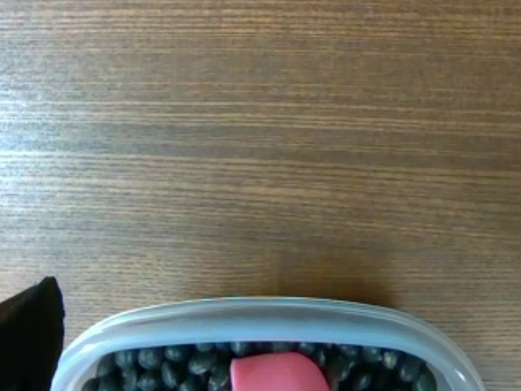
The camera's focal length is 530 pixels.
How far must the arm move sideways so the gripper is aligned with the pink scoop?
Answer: 14 millimeters left
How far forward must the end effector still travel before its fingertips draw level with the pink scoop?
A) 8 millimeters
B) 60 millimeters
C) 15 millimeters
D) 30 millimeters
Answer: B) 60 millimeters
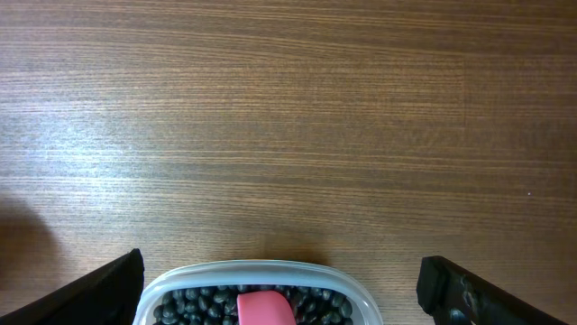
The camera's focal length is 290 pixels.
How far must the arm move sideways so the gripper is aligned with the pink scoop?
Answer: 14 millimeters left
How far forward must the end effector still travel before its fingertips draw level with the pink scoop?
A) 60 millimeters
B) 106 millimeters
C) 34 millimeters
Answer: A) 60 millimeters
